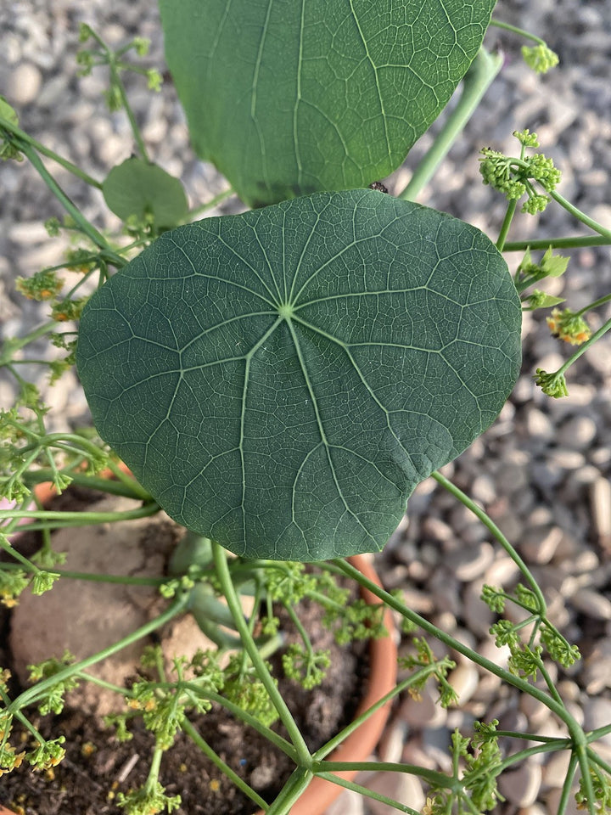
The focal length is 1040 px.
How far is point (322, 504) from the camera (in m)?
0.24
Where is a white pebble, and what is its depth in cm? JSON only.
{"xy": [470, 561], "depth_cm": 45.7}
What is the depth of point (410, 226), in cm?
24.3
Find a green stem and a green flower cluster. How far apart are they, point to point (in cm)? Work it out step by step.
Green stem: at (468, 652), depth: about 22.5 cm
Green flower cluster: at (520, 173), depth: about 23.0 cm
Difference across the image: about 10.5 cm
Depth difference = 23.0 - 22.5 = 0.5 cm
Distance = sqrt(difference across the image^2 + depth difference^2) = sqrt(10.5^2 + 0.5^2) = 10.5 cm
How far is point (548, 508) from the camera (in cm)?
48.2
